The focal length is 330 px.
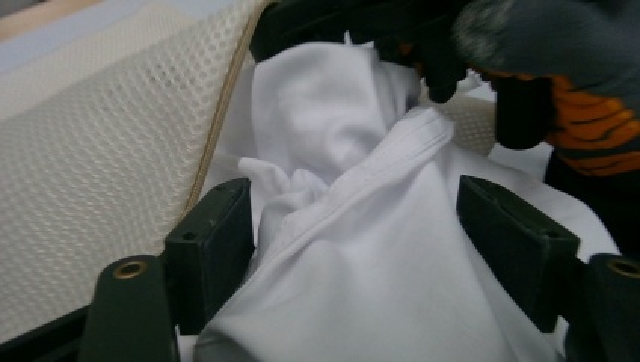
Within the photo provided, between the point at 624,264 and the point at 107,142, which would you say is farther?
the point at 107,142

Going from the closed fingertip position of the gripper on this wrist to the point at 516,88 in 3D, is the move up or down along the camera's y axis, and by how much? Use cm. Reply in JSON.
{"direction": "up", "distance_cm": 4.5}

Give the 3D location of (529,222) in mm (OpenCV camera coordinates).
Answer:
(47, 9, 74)

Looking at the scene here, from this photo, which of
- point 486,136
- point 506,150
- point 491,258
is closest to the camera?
point 491,258

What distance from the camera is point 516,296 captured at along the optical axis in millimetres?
74

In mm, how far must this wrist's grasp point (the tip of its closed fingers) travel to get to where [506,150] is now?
202

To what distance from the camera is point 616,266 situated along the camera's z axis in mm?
63

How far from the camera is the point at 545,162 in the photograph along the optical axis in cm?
25.2

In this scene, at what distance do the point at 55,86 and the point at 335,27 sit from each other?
262mm

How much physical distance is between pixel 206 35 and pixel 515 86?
134 mm

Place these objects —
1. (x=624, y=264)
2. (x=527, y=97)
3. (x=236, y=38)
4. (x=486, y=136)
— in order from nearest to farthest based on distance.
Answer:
(x=624, y=264), (x=236, y=38), (x=527, y=97), (x=486, y=136)

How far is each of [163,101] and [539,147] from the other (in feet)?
0.892

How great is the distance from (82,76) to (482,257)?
32.6cm

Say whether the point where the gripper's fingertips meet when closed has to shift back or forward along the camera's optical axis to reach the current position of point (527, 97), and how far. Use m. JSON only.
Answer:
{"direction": "forward", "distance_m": 0.040}

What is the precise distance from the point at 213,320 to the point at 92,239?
9.0cm

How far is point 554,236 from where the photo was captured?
0.068 metres

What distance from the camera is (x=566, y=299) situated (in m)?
0.067

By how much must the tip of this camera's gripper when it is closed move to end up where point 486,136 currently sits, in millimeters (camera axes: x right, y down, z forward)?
(94, -30, 91)

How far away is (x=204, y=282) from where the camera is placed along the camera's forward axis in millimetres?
70

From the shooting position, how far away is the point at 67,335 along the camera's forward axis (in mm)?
61

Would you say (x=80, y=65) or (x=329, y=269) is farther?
(x=80, y=65)

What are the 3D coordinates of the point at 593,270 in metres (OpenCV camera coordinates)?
(0.052, 0.017, 0.062)

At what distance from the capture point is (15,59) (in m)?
0.291

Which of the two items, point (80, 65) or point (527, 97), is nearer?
point (527, 97)

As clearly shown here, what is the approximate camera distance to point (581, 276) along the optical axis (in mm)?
65

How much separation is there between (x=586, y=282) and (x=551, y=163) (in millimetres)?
212

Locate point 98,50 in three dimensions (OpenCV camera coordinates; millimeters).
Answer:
(-199, -118, 292)
